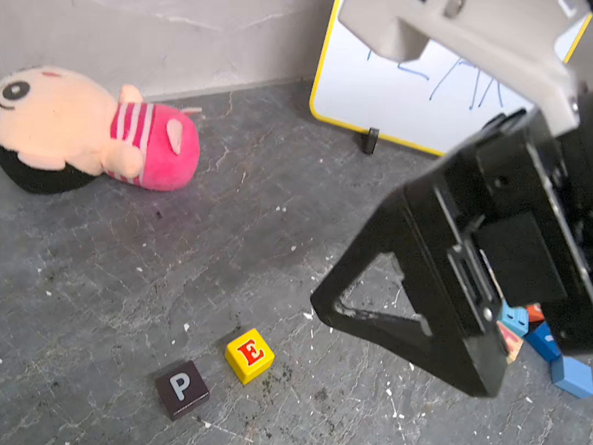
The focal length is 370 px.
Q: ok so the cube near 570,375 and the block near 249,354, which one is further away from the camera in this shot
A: Depth comparison of the cube near 570,375 and the block near 249,354: the farther is the cube.
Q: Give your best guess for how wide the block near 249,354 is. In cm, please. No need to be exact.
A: The block near 249,354 is roughly 3 centimetres across.
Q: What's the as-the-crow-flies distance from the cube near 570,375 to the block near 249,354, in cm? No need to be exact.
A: From the cube near 570,375 to the block near 249,354 it is 32 centimetres.
